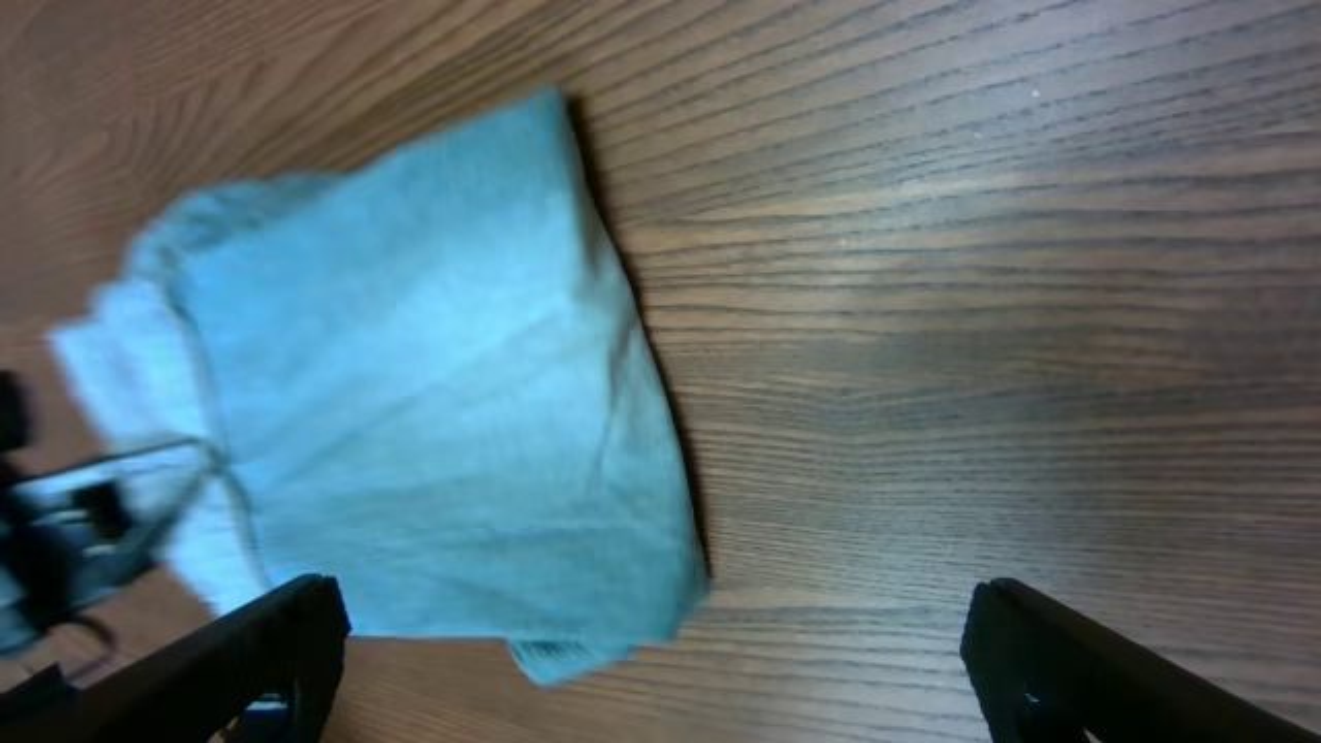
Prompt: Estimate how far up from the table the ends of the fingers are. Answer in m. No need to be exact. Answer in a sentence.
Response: The tool tip's height over the table is 0.18 m.

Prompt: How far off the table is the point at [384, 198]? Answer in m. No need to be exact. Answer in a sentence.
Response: Relative to the table, the height of the point at [384, 198] is 0.02 m.

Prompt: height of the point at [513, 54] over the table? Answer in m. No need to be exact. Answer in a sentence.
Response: The point at [513, 54] is 0.00 m above the table.

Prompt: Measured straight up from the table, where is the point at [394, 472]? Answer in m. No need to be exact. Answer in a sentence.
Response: Relative to the table, the height of the point at [394, 472] is 0.02 m.

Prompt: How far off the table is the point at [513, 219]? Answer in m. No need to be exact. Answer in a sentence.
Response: The point at [513, 219] is 0.02 m above the table.

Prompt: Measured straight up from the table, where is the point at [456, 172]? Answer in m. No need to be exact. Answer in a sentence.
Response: Measured up from the table, the point at [456, 172] is at 0.02 m.

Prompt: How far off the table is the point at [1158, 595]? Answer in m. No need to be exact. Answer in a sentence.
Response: Measured up from the table, the point at [1158, 595] is at 0.00 m.

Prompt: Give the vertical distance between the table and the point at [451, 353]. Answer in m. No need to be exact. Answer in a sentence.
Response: Measured up from the table, the point at [451, 353] is at 0.02 m.

